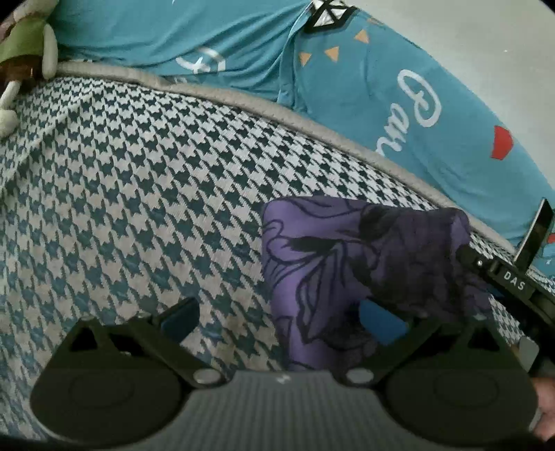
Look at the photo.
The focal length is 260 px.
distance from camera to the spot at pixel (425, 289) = 183 mm.
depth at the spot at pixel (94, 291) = 148 mm.
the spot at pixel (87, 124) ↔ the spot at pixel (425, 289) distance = 376 mm.
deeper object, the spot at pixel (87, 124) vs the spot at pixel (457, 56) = The spot at pixel (457, 56).
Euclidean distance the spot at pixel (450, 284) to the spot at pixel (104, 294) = 292 mm.
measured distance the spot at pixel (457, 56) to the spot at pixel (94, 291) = 562 mm.
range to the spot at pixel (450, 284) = 206 mm.
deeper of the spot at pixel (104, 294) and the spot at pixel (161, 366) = The spot at pixel (104, 294).
